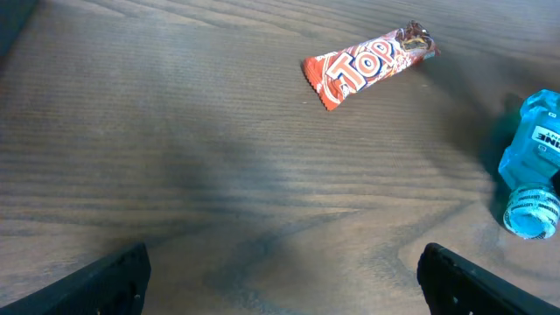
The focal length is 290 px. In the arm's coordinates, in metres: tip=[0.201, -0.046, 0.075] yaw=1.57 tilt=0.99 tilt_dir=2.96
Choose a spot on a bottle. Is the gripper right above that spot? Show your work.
Bottle: pixel (529, 163)
Going straight down, the gripper lands at: (241, 283)
Error right in the picture ≈ 0.230 m
Error up in the picture ≈ 0.095 m
Picture right, in the arm's axes = (cos(yaw), sin(yaw)) = (cos(1.57), sin(1.57)) = (0.001, 1.000)
Picture up, in the arm's axes = (-sin(yaw), cos(yaw)) = (-1.000, 0.001)
Move = error right * picture right + error up * picture up = 0.230 * (0.001, 1.000) + 0.095 * (-1.000, 0.001) = (-0.095, 0.230) m
New position = tip + move = (0.201, -0.046) + (-0.095, 0.230) = (0.106, 0.184) m
Length of the move = sqrt((-0.095)^2 + 0.230^2) = 0.249 m
Lined up (within 0.02 m)? 0.249 >= 0.02, so no
